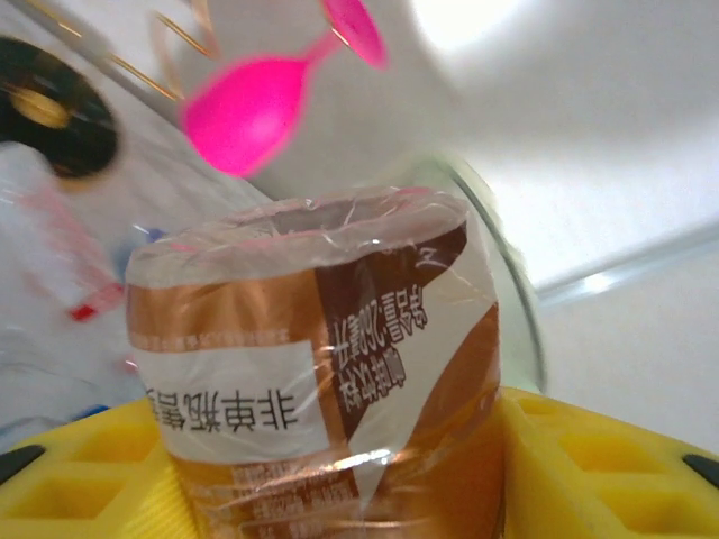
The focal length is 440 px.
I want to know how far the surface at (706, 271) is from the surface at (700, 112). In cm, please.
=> 34.0 centimetres
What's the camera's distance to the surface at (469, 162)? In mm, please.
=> 657 millimetres
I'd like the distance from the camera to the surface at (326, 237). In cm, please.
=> 6.5 centimetres
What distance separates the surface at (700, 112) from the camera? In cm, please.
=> 59.1 centimetres
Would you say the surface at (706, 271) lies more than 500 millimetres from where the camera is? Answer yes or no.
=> Yes
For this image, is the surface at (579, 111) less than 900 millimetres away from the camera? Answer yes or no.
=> Yes
